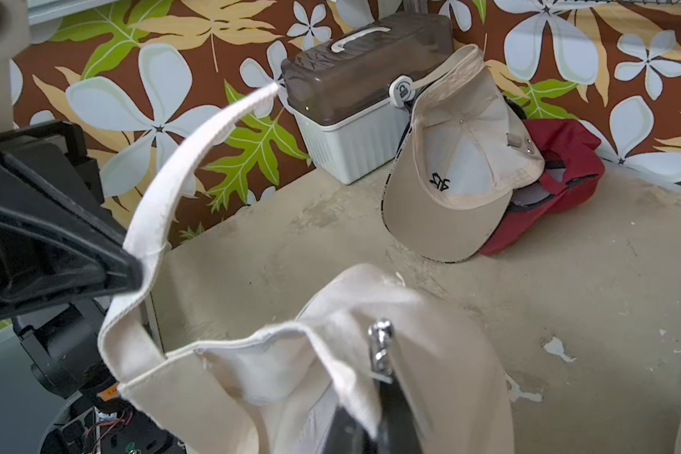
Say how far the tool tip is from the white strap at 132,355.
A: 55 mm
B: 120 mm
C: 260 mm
B: 120 mm

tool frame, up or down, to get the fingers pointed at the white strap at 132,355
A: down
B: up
A: down

